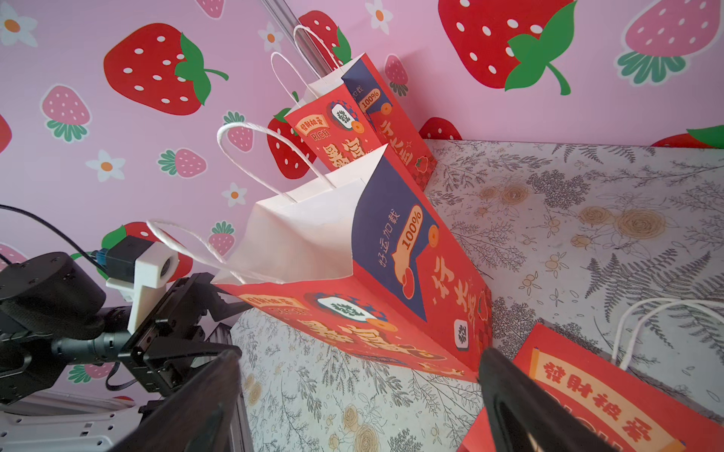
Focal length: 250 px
Say the move that gets the fingers lined up with the bag seen at column 348, row 116. (in millimeters)
Answer: left 21, then up 43
Estimate how much forward motion is left before the fingertips come level with the bag seen at column 348, row 116. (in millimeters) Leave out the unit.
Answer: 412
